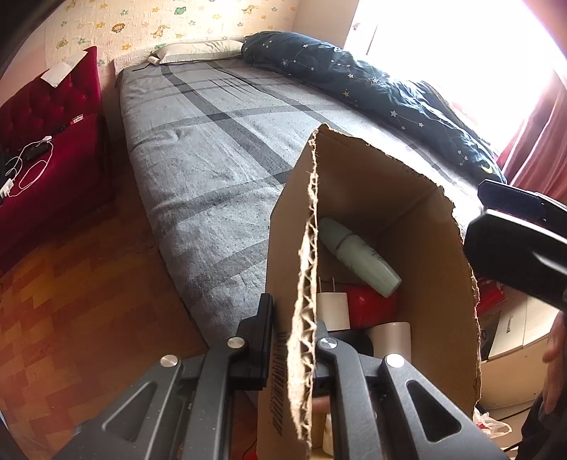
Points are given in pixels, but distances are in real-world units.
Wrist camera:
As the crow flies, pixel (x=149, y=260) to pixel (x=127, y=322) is 29 cm.
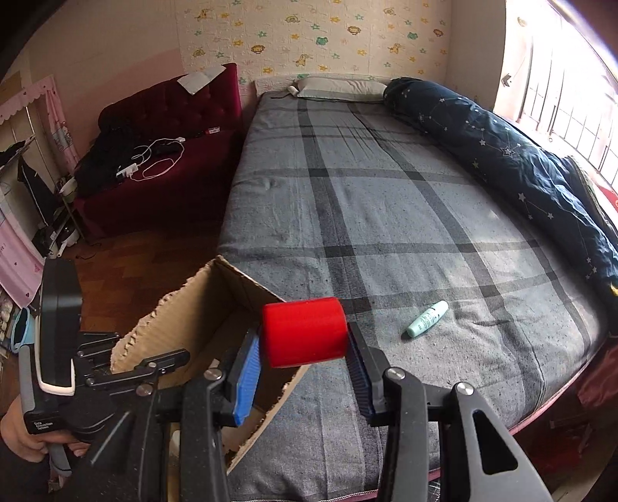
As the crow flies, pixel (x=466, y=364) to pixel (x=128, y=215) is 170 cm.
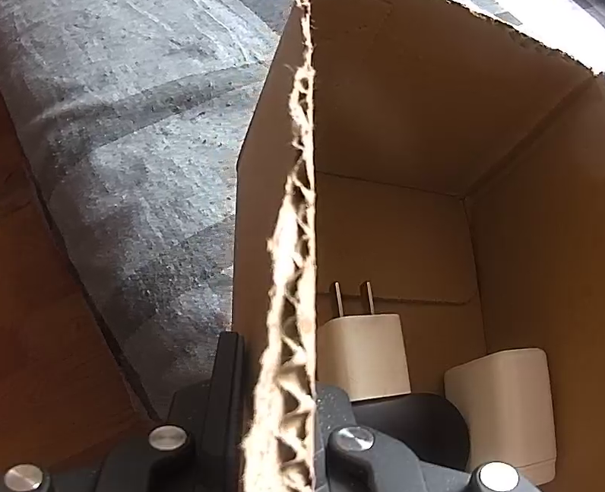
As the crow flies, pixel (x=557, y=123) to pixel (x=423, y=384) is 12 cm.
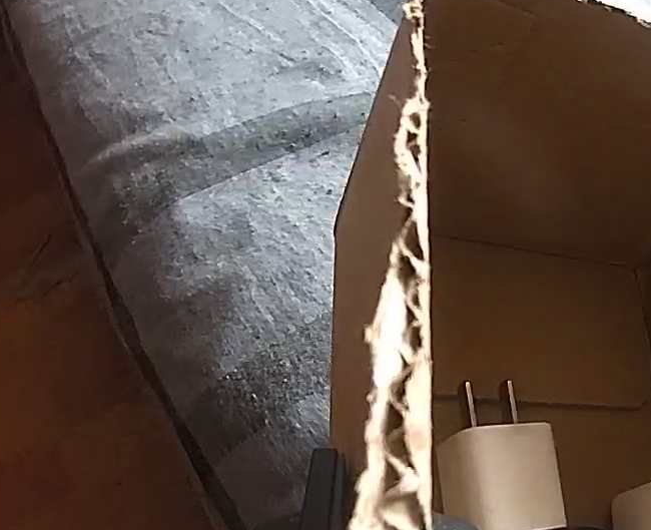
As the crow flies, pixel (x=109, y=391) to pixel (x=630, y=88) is 82 cm.
